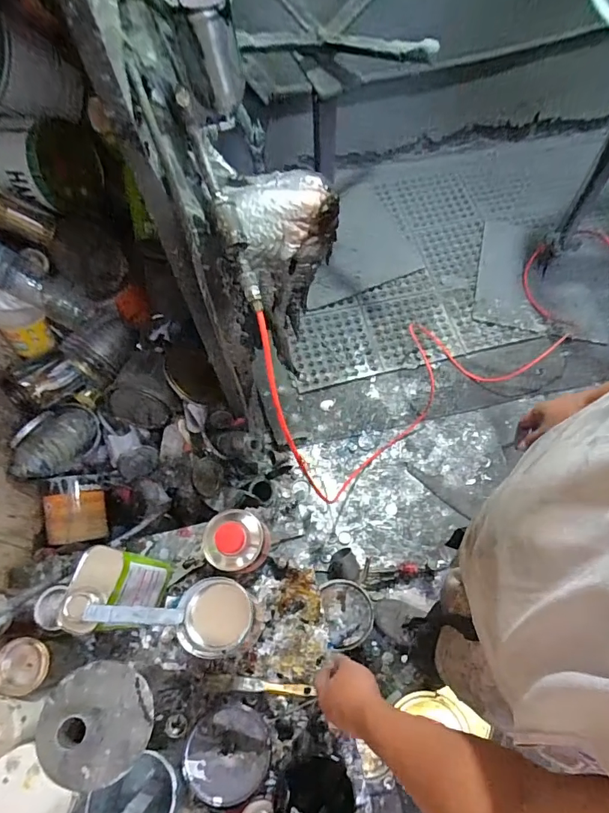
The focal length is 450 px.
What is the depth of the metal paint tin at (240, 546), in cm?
77.1
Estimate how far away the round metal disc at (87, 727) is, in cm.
44.6
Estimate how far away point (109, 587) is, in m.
0.65
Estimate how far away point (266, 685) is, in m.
0.71
